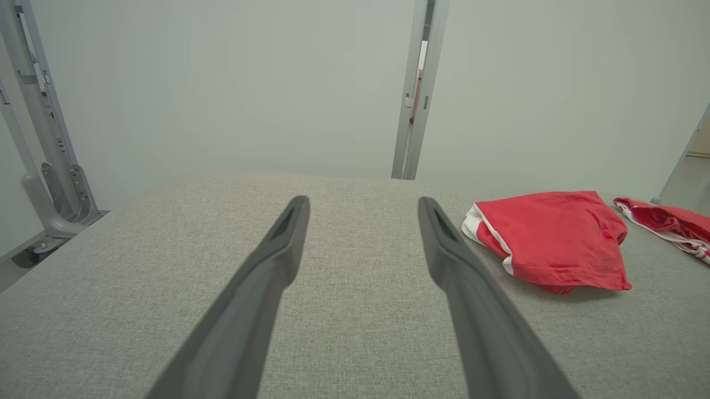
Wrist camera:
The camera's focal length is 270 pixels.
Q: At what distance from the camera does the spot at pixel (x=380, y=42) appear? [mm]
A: 710
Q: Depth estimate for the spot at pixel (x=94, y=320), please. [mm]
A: 225
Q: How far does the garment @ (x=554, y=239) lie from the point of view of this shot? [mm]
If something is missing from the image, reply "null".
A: 292
